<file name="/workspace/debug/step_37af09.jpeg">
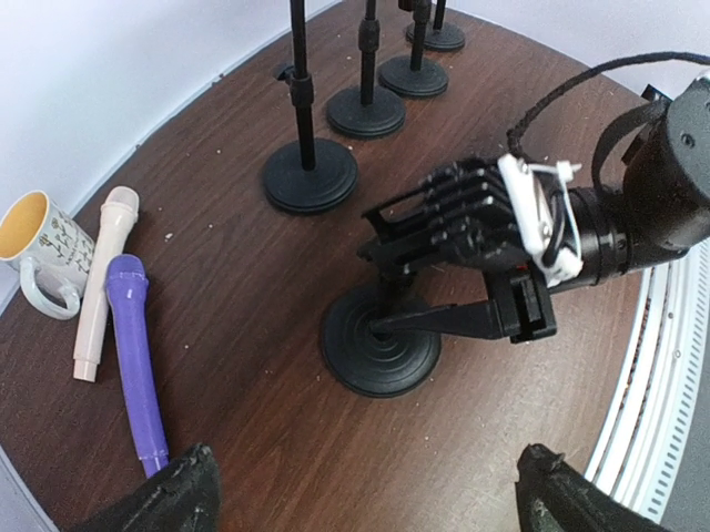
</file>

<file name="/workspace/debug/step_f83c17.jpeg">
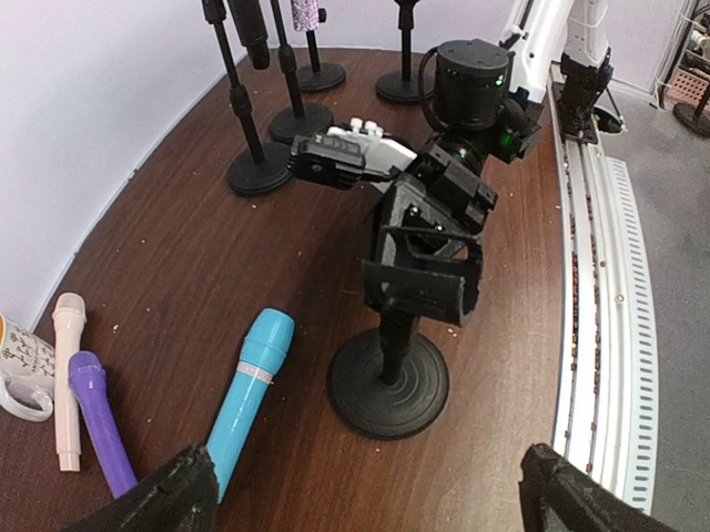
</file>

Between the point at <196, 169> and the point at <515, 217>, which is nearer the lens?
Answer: point at <515, 217>
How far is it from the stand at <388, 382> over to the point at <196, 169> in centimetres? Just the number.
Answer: 46.2
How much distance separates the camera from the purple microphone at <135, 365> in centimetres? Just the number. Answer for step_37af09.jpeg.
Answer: 30.5
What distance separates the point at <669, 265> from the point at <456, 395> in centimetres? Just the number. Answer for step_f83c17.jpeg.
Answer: 35.7
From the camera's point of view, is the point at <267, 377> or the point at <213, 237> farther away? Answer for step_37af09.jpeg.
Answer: point at <213, 237>
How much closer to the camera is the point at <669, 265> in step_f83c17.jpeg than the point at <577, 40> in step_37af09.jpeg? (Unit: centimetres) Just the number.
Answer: 22.0
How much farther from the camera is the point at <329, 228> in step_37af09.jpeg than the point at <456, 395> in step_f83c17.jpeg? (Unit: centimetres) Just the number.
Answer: 6.2
